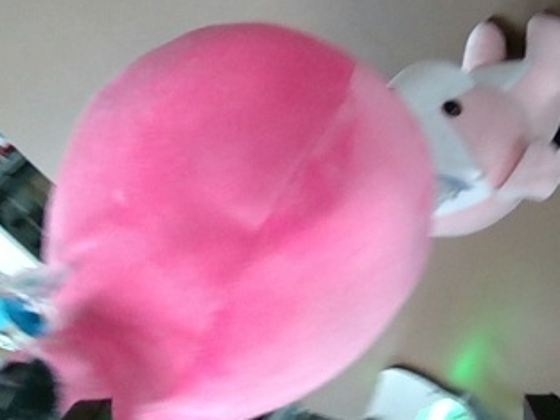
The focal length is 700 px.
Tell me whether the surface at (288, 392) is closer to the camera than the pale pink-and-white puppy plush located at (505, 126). Yes
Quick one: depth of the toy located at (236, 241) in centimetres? 29.7
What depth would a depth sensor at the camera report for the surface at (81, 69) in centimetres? 100.5
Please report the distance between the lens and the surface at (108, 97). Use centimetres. 33.4
